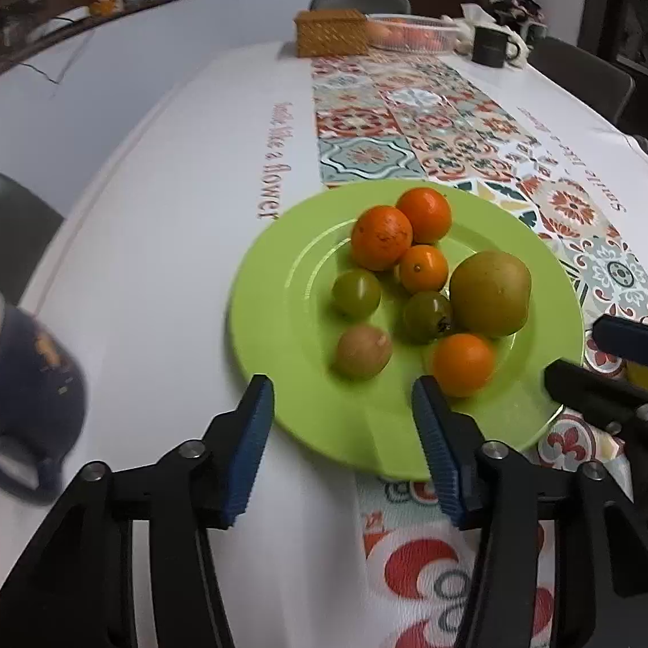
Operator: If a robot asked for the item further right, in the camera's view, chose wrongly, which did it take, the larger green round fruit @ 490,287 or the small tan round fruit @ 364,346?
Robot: the small tan round fruit
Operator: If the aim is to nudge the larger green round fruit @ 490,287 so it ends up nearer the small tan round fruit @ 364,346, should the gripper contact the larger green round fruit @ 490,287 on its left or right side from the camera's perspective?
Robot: right
